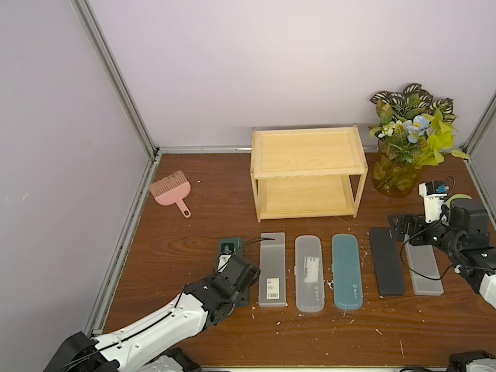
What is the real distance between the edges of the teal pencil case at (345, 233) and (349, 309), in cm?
21.4
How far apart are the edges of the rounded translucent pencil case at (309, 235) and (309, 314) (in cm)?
21.8
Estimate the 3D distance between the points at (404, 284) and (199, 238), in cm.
60.0
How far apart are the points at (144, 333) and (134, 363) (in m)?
0.041
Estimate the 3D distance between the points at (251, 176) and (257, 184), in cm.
24.0
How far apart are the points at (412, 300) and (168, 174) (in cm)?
86.8
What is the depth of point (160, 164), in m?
1.209
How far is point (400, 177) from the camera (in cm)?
107.8
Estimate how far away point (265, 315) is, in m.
0.858
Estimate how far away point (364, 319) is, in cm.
85.4
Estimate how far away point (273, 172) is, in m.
0.885
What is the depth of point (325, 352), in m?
0.798
